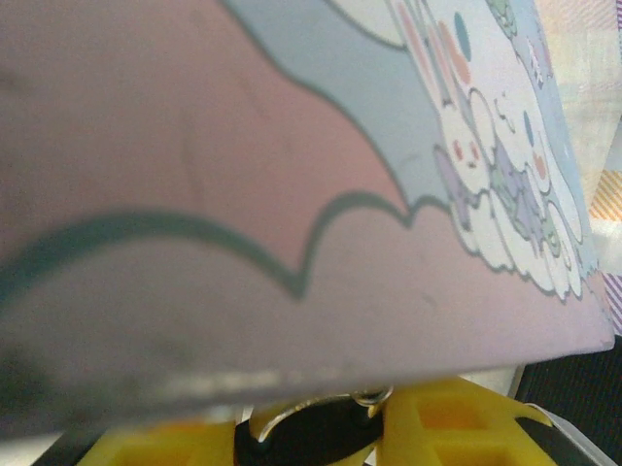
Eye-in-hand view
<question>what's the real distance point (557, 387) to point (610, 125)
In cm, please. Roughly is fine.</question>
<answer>41 centimetres</answer>
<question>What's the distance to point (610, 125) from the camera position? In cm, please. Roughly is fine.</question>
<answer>58 centimetres</answer>
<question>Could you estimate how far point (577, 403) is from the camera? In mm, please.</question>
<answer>434 millimetres</answer>
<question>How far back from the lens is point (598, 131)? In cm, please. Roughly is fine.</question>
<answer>53 centimetres</answer>
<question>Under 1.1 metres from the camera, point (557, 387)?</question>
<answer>yes</answer>
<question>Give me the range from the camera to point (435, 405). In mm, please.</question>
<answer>65 millimetres</answer>
